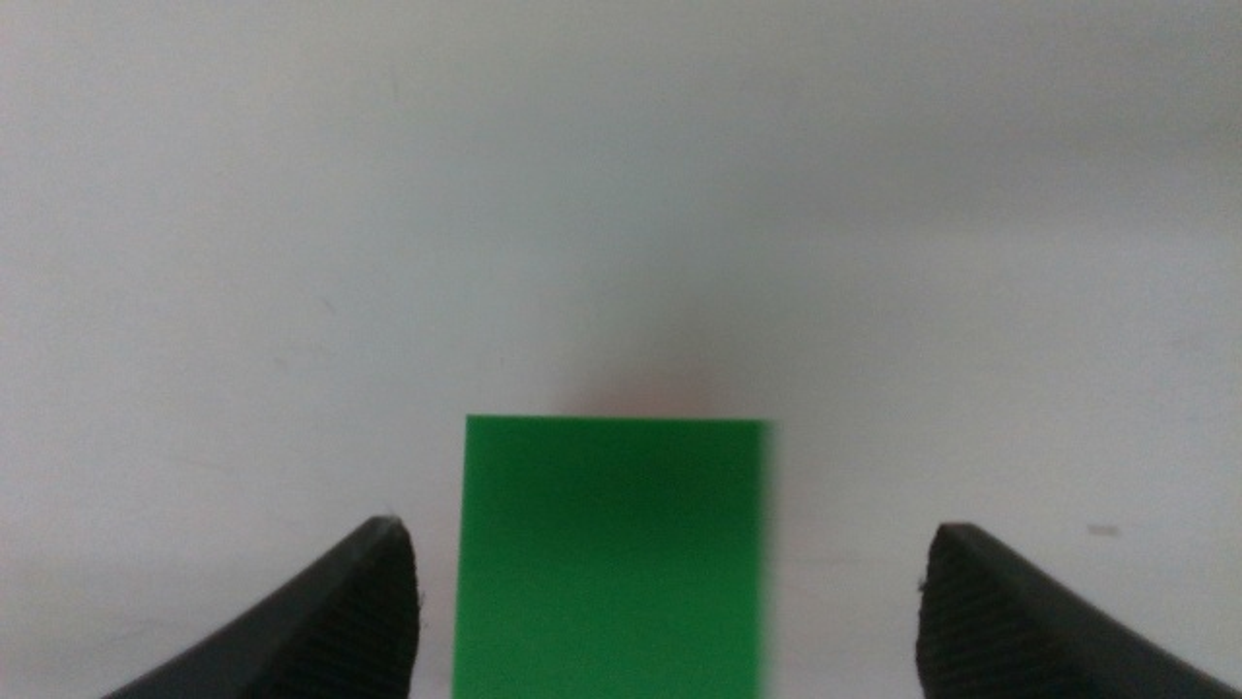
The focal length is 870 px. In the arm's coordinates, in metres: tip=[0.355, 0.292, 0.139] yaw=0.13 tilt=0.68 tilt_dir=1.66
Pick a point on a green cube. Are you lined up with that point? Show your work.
Green cube: pixel (612, 554)
Where the gripper would land if lowered straight down: (652, 600)
Error right in the image ~ -0.006 m
Error up in the image ~ 0.008 m
Image right, in the arm's axes = (cos(yaw), sin(yaw)) = (cos(0.13), sin(0.13)) = (0.992, 0.130)
Image up, in the arm's axes = (-sin(yaw), cos(yaw)) = (-0.130, 0.992)
Move = error right * image right + error up * image up = -0.006 * (0.992, 0.130) + 0.008 * (-0.130, 0.992) = (-0.007, 0.007) m
Goal = tip + move = (0.355, 0.292) + (-0.007, 0.007) = (0.348, 0.299) m
Distance to move = sqrt((-0.007)**2 + 0.007**2) = 0.010 m
Lined up (within 0.02 m)? 0.010 < 0.02, so yes
